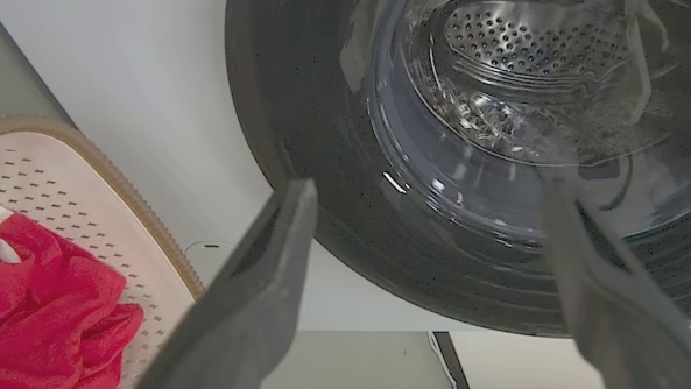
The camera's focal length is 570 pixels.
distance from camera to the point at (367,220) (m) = 0.503
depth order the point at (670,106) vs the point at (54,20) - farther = point at (54,20)
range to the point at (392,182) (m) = 0.486
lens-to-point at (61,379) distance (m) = 0.445
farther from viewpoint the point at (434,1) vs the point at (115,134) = point at (115,134)
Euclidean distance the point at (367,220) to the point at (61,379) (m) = 0.244
